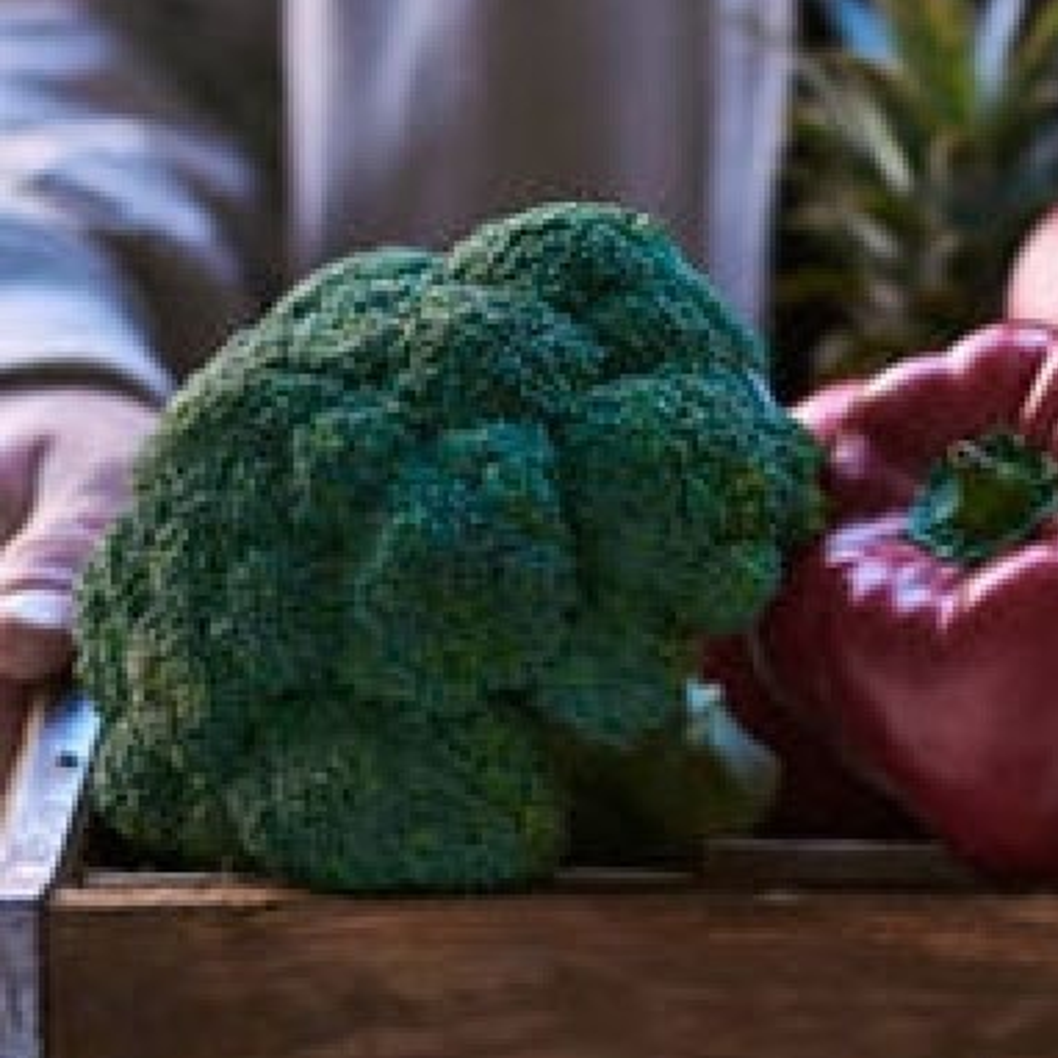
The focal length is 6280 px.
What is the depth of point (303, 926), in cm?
118.4
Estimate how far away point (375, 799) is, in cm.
118.4
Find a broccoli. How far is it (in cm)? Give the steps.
Pixel: (444, 566)
Endpoints: (123, 837), (743, 328)
Size in pixels = √((743 − 123)² + (837 − 328)²) = 802 px
Actual size ≈ 15.5 cm
Depth = focal length × actual size / size in pixels = 6280 × 15.5 / 802 = 121.4 cm
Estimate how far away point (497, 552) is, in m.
1.197
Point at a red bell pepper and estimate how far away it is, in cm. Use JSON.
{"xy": [1039, 596], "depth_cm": 122.4}
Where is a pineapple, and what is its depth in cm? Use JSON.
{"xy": [934, 142], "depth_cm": 156.4}
